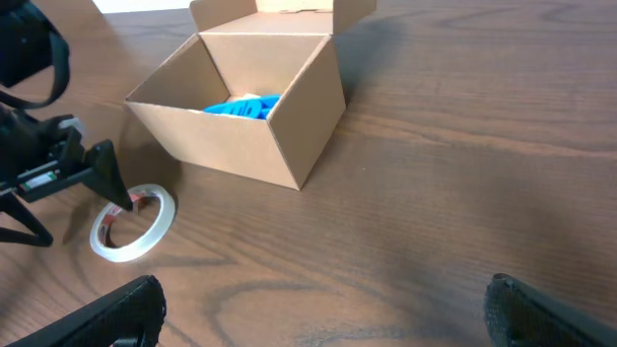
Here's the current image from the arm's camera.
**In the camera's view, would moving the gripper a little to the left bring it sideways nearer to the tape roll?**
Yes.

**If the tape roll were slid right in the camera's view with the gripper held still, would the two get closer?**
Yes.

